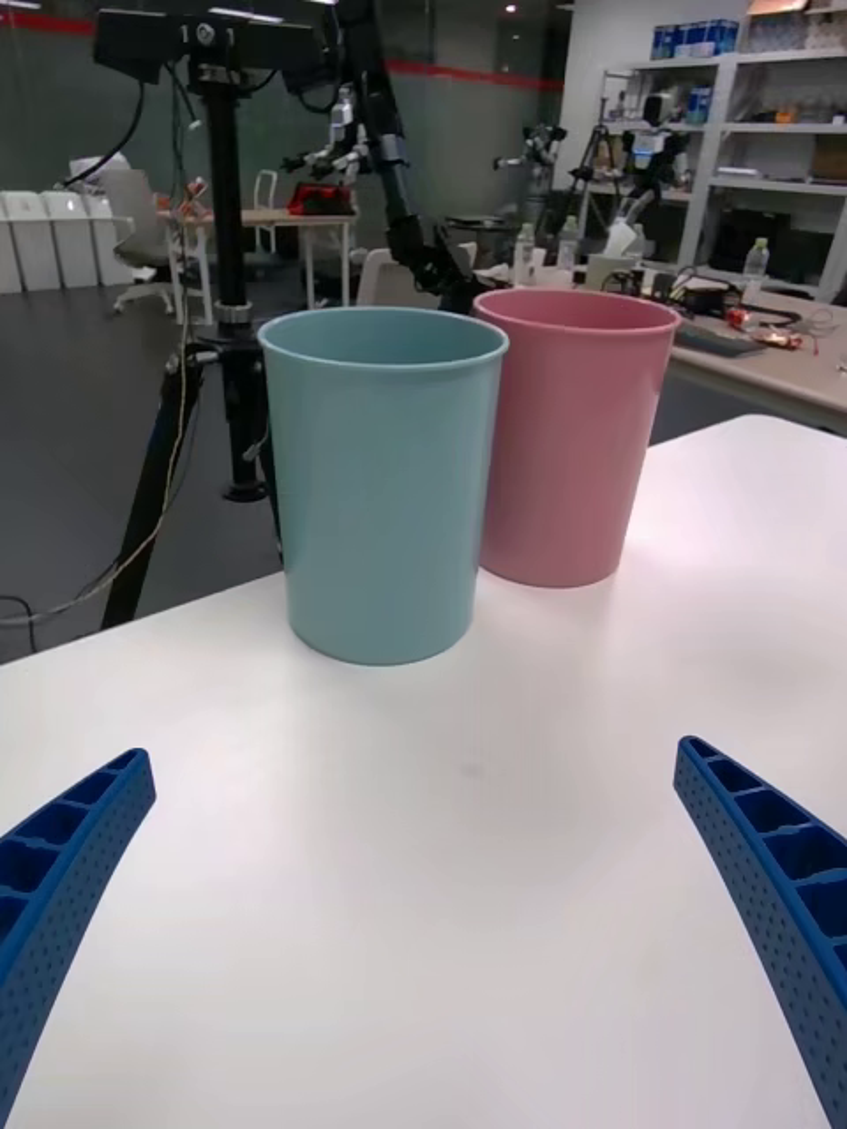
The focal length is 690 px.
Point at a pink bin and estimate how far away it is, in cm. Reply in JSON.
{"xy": [572, 443], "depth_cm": 53.4}
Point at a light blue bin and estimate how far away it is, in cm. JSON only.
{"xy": [378, 496], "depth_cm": 43.4}
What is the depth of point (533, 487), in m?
0.561
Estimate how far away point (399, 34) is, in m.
6.671
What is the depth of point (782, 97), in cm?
615.8
